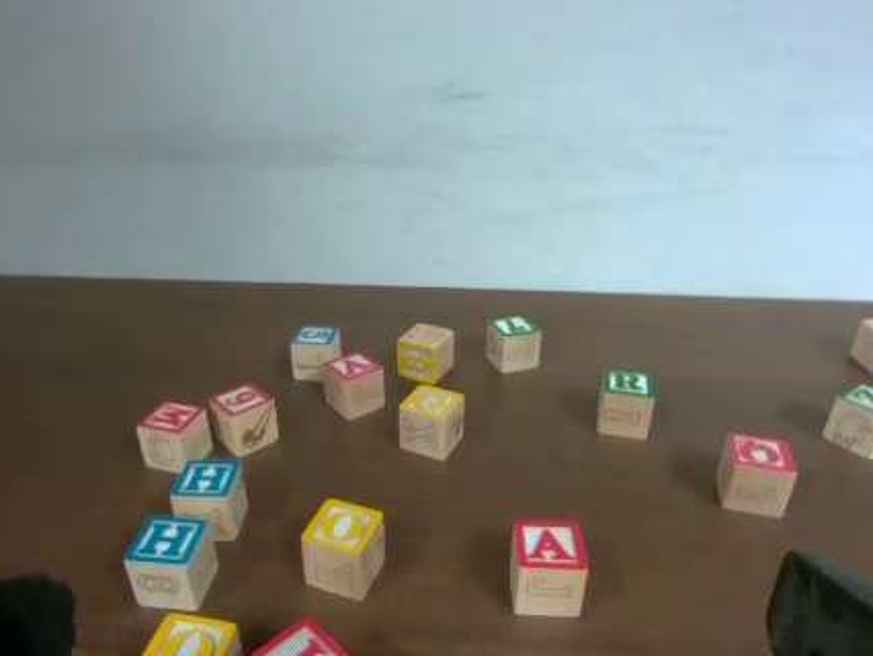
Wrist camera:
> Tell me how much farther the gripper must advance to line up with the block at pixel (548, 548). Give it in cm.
Projected onto the approach axis, the distance from the fingertips to the block at pixel (548, 548) comes to 16.0 cm.
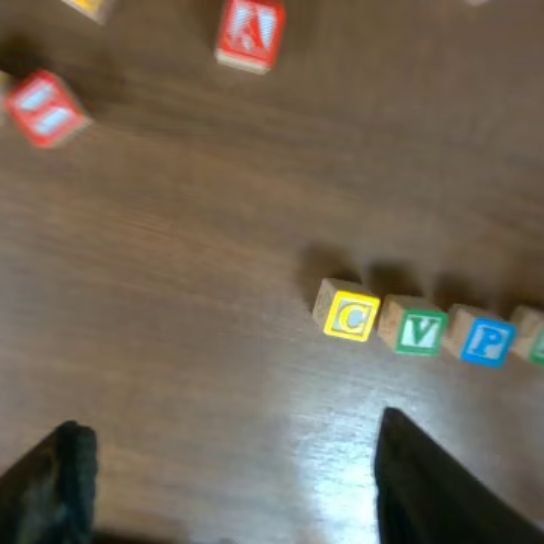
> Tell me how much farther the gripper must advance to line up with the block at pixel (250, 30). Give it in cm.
Projected onto the approach axis, the distance from the fingertips to the block at pixel (250, 30) comes to 21.6 cm.
